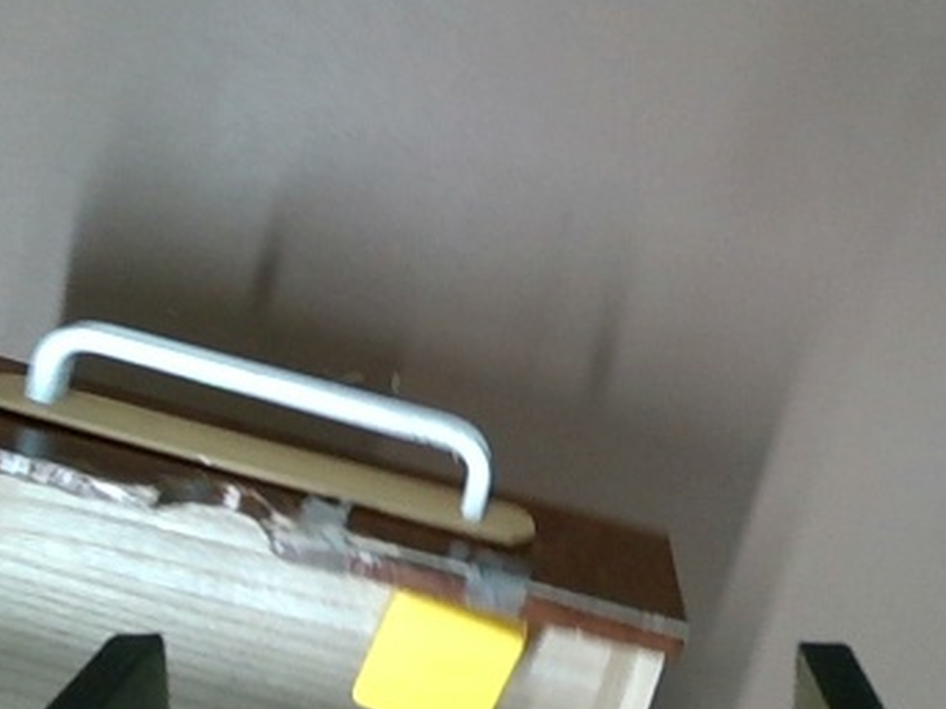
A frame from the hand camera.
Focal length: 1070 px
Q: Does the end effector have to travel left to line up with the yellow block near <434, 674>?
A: yep
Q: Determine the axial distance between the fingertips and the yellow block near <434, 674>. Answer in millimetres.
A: 206 mm
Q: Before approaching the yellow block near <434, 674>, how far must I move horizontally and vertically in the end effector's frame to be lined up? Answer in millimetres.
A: left: 32 mm / down: 105 mm
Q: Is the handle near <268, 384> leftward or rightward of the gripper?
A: left
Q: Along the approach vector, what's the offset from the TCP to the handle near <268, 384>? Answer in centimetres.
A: 21.6 cm
